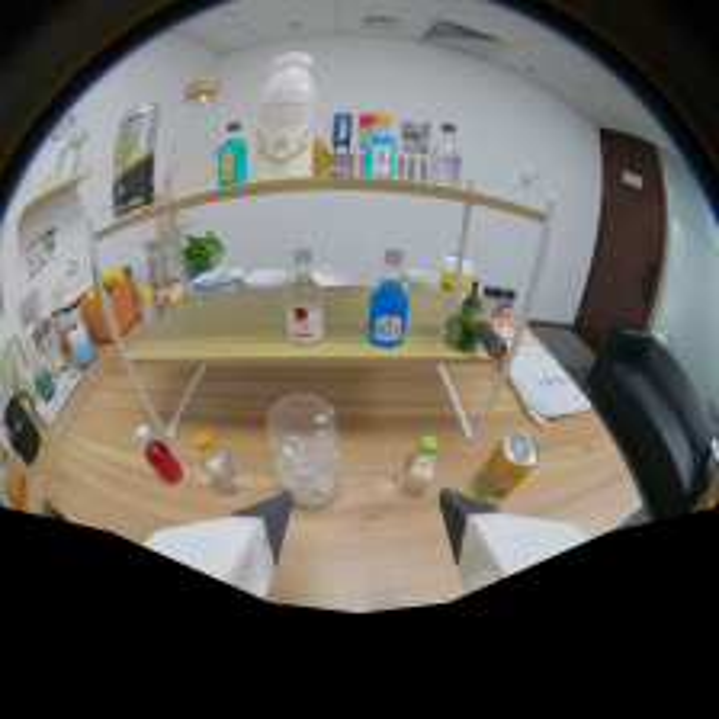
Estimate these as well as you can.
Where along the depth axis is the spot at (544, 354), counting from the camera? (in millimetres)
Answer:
Approximately 575mm.
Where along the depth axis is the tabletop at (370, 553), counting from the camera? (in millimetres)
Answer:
Approximately 256mm.
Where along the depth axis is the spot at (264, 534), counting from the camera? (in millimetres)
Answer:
Approximately 89mm.
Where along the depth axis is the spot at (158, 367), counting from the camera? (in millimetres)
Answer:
Approximately 498mm.
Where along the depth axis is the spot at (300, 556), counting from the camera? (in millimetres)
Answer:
Approximately 248mm.
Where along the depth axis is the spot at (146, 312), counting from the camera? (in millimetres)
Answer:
Approximately 657mm.
